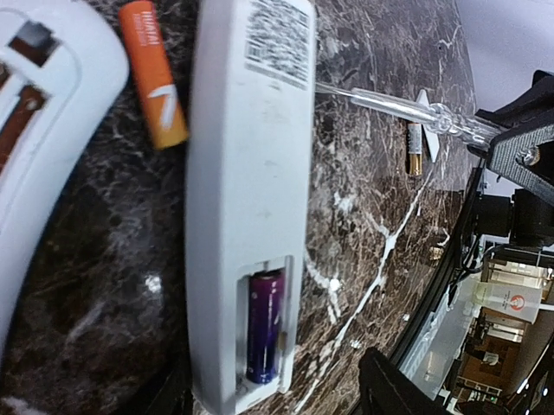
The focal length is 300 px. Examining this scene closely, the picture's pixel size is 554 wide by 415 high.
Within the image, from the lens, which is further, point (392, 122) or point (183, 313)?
point (392, 122)

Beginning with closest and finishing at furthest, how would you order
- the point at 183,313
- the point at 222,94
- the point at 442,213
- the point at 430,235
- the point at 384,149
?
1. the point at 222,94
2. the point at 183,313
3. the point at 384,149
4. the point at 430,235
5. the point at 442,213

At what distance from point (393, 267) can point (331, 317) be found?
76mm

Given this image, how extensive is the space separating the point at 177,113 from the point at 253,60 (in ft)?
0.081

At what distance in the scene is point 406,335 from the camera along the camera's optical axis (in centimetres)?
25.5

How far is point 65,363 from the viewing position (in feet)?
0.217

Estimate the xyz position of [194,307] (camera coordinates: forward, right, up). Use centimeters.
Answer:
(8.2, -2.2, -2.9)

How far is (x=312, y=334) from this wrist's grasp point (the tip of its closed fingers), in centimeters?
5.6

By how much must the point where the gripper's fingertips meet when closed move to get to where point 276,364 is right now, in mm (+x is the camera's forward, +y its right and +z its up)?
(6, 0, -3)

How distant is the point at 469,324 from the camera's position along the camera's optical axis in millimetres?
656

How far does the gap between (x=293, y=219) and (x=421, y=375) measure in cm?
39.8

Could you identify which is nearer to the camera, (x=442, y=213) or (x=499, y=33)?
(x=442, y=213)

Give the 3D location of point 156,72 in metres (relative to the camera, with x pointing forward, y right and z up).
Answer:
(0.069, -0.030, 0.036)

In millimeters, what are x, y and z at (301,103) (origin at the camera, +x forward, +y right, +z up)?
(86, 10, 32)

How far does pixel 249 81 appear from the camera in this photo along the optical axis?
7.2cm

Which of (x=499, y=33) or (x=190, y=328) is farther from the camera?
(x=499, y=33)

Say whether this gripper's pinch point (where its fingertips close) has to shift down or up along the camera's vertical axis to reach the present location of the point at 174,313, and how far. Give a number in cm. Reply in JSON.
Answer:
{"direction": "up", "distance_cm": 1.9}

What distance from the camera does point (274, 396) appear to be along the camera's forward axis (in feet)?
0.429

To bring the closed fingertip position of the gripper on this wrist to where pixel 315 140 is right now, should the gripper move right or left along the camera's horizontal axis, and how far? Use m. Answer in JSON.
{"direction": "right", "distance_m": 0.018}

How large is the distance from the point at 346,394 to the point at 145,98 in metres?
0.224

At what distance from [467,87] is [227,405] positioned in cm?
47.7

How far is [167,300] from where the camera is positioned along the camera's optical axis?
8.9 centimetres

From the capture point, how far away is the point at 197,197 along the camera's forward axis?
2.99 inches

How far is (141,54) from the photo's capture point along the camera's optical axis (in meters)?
0.066

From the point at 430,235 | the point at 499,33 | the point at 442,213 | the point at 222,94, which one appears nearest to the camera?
the point at 222,94

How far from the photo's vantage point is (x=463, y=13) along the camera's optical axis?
0.348 m

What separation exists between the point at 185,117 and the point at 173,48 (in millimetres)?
23
